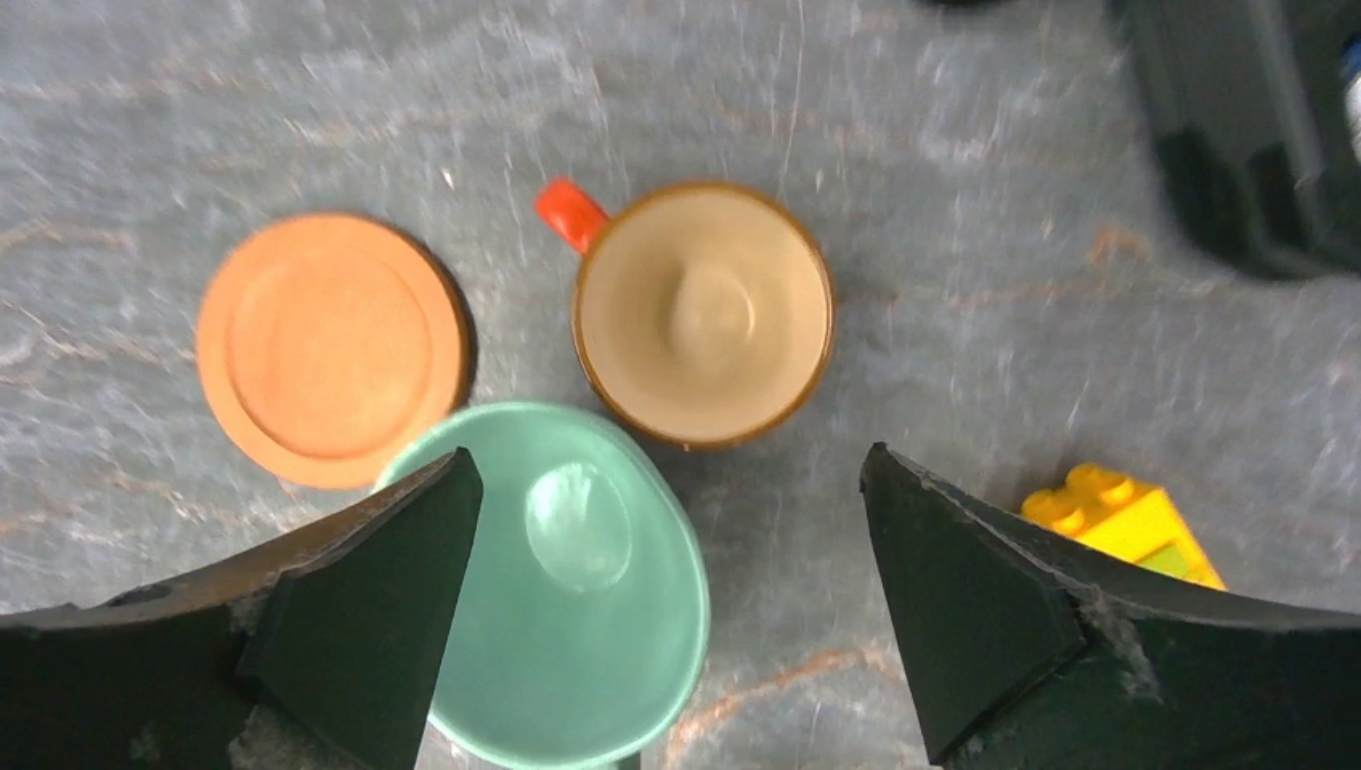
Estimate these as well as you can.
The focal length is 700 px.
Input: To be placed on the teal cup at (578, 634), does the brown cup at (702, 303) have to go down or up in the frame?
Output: down
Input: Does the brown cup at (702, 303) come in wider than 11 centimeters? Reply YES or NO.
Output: NO
